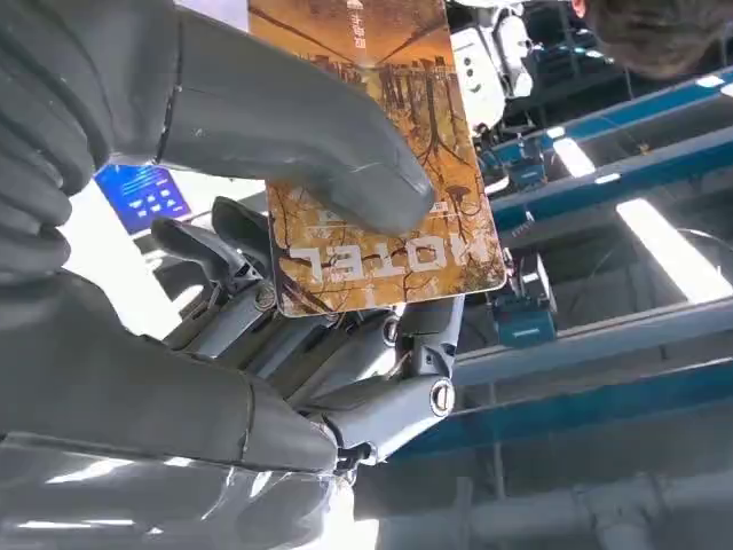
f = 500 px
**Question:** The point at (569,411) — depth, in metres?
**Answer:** around 2.028 metres

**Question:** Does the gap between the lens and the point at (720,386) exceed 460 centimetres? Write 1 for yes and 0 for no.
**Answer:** 0

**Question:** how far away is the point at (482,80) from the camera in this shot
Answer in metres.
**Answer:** around 1.785 metres

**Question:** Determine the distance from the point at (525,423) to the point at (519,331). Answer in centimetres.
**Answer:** around 40.1 centimetres

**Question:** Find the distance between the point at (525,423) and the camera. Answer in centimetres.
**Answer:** around 210.8 centimetres

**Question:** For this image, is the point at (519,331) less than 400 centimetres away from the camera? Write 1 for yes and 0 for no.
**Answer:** 1

